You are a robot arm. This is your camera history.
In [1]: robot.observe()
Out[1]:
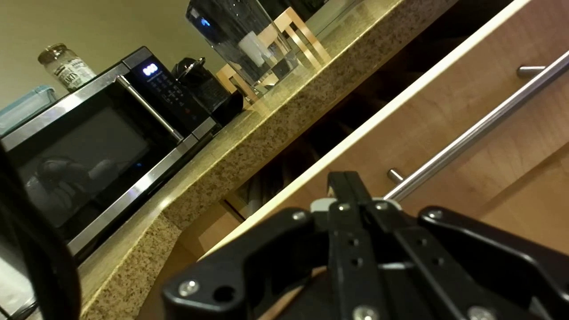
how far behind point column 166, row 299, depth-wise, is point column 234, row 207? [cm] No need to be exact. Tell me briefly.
39 centimetres farther.
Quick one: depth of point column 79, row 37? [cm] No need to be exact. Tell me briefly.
Maybe 307 centimetres.
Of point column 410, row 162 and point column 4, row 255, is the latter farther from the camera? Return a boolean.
True
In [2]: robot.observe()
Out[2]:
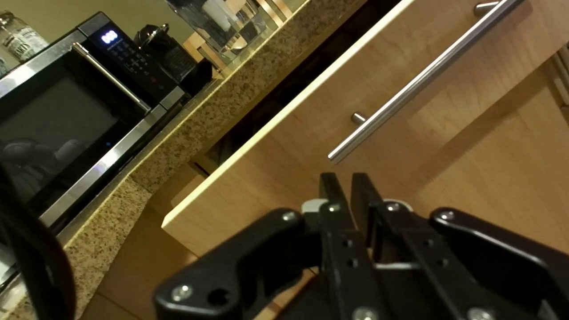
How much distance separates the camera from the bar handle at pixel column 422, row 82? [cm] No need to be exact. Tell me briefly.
24 centimetres, roughly.
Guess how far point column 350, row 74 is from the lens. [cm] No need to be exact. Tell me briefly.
Maybe 26 centimetres.
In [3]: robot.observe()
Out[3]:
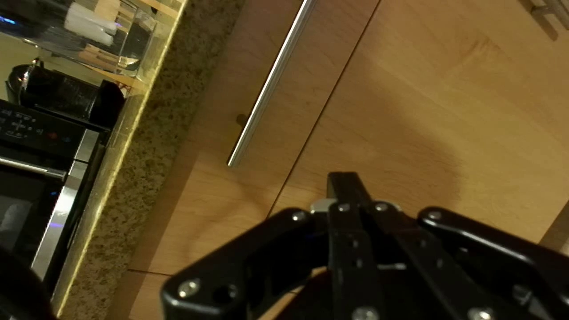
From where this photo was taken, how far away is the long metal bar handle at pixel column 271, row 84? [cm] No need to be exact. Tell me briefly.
Looks like 28 centimetres.
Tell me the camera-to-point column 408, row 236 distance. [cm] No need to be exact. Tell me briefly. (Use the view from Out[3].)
Roughly 10 centimetres from the viewpoint.
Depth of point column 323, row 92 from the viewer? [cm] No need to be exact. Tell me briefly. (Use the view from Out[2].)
About 26 centimetres.
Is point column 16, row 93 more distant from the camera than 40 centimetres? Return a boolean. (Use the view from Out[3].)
True
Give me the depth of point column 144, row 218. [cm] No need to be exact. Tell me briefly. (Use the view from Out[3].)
Looks like 29 centimetres.
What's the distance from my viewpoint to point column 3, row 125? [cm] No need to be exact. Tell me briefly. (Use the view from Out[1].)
About 69 centimetres from the camera.
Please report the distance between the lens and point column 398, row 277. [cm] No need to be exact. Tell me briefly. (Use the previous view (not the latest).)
It's roughly 9 centimetres from the lens.
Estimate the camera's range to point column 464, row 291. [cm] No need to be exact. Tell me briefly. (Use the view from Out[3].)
About 8 centimetres.
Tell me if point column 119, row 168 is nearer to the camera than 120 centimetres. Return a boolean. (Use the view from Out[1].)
True
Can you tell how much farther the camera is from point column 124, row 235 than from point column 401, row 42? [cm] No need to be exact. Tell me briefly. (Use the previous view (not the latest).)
Around 6 centimetres, I think.
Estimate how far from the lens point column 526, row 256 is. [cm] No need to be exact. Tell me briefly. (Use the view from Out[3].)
10 centimetres or so.
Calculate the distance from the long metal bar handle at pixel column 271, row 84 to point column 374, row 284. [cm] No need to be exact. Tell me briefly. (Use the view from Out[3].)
Around 23 centimetres, point to point.
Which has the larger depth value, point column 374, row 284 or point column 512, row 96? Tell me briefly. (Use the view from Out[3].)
The more distant is point column 512, row 96.
